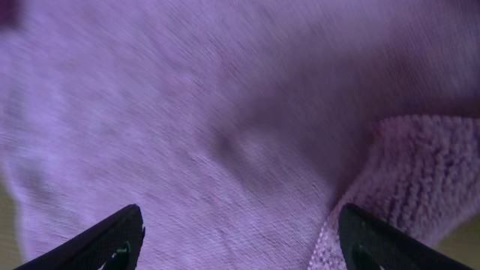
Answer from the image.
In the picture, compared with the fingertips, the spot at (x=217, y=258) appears lower.
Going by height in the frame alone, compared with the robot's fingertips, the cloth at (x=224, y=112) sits higher.
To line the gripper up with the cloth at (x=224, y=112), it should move 0.7 centimeters left and 2.7 centimeters up.
